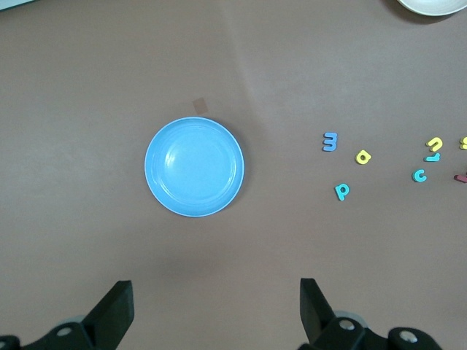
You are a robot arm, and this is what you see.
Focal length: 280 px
the blue plate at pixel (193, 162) camera depth - 57.8 centimeters
L/R of the blue plate w.r.t. gripper - Left
